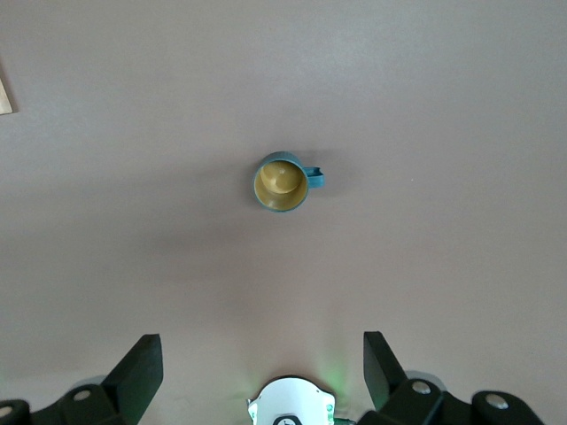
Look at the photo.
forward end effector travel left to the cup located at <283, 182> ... 17 inches.
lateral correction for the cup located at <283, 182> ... Right.
